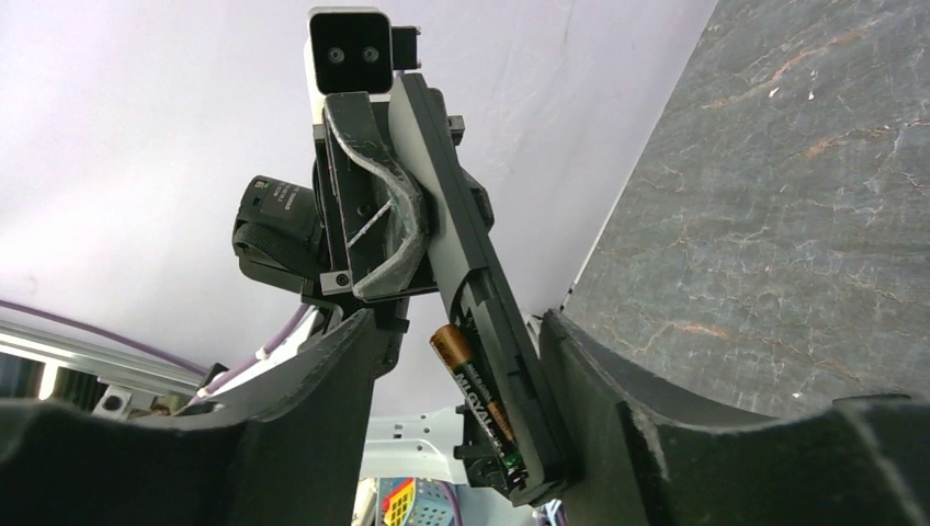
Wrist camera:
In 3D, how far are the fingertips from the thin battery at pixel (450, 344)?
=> The straight-line distance between the gripper tips and the thin battery at pixel (450, 344) is 1.6 centimetres.
